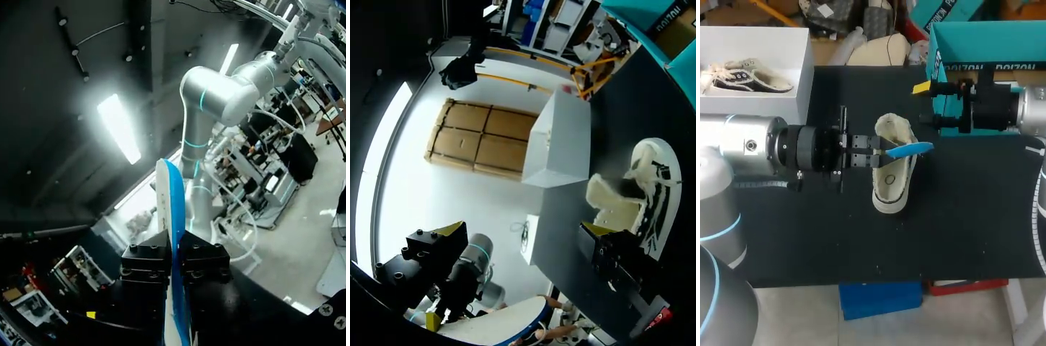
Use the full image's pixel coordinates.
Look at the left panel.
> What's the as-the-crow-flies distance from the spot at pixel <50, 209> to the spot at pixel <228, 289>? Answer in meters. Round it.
4.86 m.
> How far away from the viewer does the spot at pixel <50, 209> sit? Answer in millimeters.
3248 mm.
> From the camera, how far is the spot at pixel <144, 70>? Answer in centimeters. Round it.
246 cm.
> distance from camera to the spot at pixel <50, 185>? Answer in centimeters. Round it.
258 cm.
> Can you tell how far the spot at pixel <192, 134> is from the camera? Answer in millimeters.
454 mm.
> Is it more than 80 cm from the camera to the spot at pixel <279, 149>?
Yes.
